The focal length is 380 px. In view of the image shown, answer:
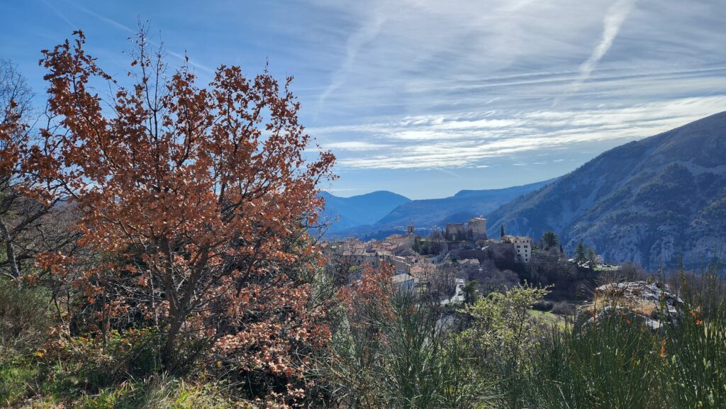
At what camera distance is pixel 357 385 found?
17.6ft

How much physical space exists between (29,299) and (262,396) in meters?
4.67

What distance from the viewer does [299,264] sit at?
9.81m

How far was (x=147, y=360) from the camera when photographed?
5918 mm

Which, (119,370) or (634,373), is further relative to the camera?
(119,370)

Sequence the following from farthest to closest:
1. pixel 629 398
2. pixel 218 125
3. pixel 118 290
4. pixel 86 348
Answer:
pixel 118 290 > pixel 86 348 > pixel 218 125 > pixel 629 398

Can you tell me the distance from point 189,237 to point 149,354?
2544 millimetres

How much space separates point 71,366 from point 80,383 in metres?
0.42

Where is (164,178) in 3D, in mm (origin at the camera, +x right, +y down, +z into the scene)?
(-2062, -272, 3938)

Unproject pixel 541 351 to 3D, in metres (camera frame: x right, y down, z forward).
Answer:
(2.24, 1.84, 4.76)

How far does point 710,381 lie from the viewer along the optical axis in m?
2.49

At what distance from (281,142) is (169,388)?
378cm

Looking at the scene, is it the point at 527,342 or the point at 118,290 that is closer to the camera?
the point at 118,290

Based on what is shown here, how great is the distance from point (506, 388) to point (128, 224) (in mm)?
5137

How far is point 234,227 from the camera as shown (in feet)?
14.1

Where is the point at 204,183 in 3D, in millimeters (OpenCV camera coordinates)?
(-1778, -231, 4262)

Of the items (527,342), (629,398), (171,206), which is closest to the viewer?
(629,398)

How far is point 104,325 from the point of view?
6.13m

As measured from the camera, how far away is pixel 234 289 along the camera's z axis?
6.55 metres

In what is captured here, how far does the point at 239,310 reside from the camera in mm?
6090

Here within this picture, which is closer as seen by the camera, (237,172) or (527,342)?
(237,172)

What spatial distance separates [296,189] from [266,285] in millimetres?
3159

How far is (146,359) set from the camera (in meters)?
5.92
